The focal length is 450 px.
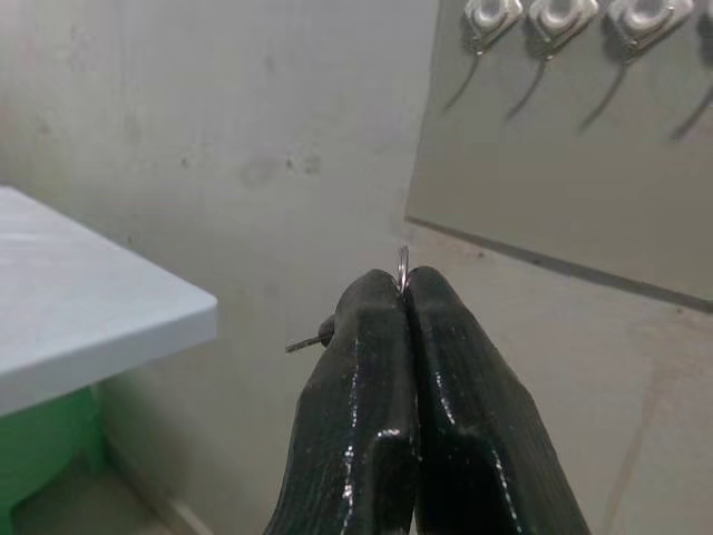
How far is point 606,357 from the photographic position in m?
0.387

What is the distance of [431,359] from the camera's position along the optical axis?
6.6 cm

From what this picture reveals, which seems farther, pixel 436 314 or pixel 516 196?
pixel 516 196

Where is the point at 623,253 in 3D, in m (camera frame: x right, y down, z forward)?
(0.215, -0.005, 0.363)

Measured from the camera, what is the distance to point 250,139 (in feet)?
2.083

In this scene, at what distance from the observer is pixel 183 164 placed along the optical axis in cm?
75.4

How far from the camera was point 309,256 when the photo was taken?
1.969 feet

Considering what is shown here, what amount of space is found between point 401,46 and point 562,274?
0.274 m

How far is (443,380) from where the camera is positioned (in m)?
0.063

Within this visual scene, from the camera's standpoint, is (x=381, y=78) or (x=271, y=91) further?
(x=271, y=91)

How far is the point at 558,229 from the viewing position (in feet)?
1.281

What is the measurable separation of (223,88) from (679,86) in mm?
549

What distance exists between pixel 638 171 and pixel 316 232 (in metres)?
0.359

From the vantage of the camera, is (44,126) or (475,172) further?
(44,126)

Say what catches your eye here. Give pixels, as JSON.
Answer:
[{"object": "key ring", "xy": [401, 264]}]

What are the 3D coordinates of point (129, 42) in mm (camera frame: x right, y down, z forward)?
(-398, -383, 798)

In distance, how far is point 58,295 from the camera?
511 mm

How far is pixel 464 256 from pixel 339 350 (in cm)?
40.3
